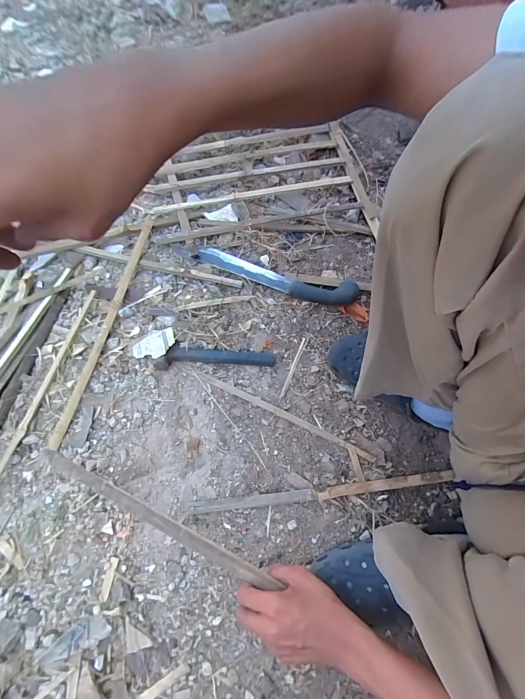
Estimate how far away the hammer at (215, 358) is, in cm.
63.3
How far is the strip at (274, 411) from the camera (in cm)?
60.7
